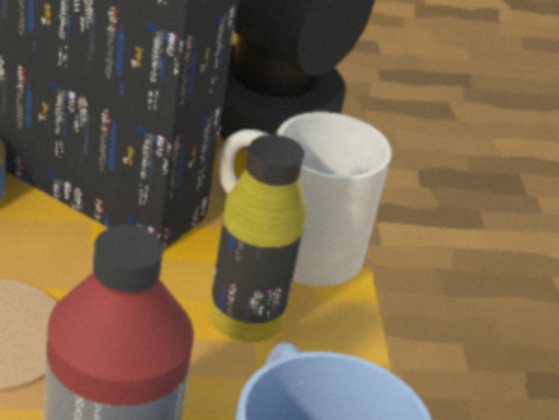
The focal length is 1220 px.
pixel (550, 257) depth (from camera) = 204.1 centimetres
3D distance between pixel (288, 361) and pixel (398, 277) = 138.9 centimetres
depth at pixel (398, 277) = 194.0 centimetres
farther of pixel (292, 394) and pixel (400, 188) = pixel (400, 188)
